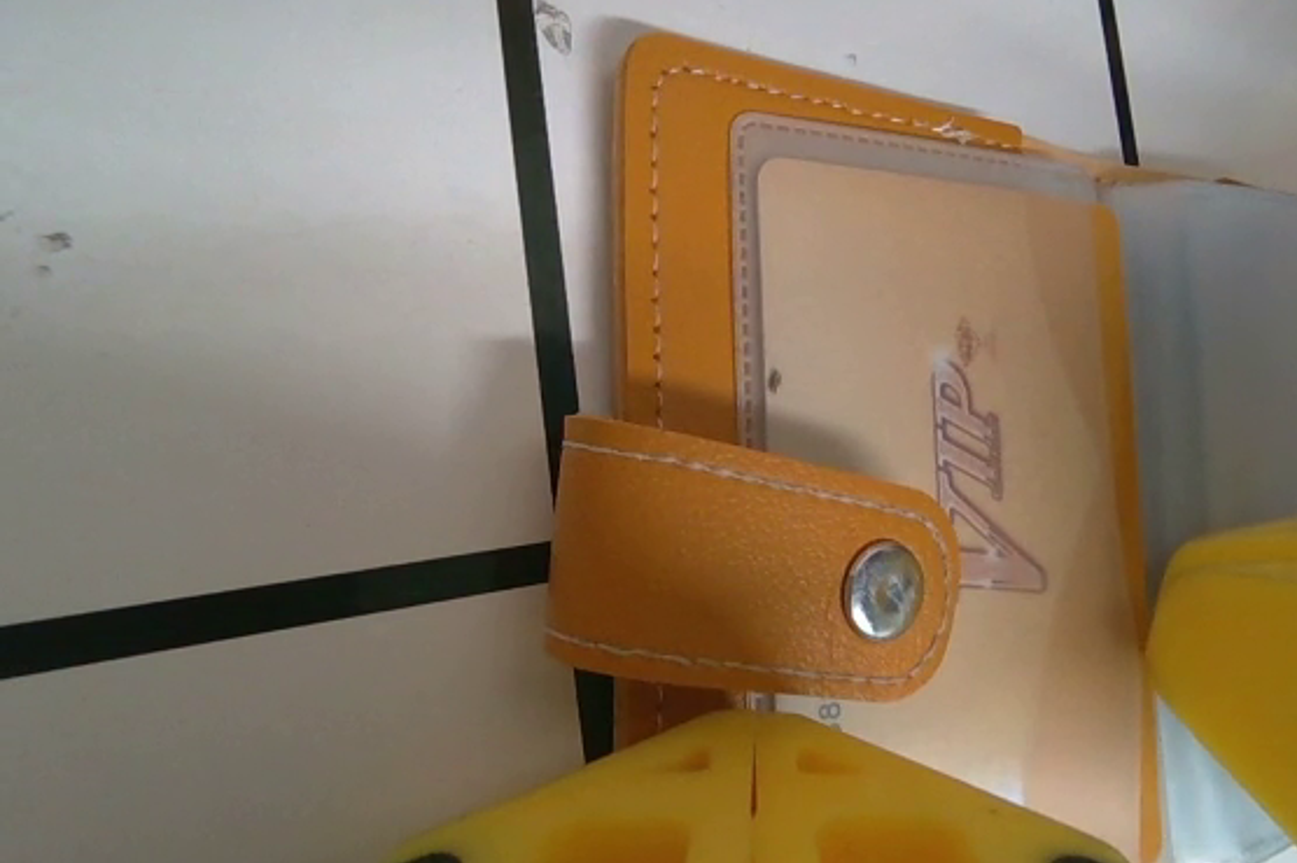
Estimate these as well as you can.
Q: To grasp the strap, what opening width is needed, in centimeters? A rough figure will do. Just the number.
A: 2
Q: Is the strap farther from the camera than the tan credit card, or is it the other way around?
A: tan credit card
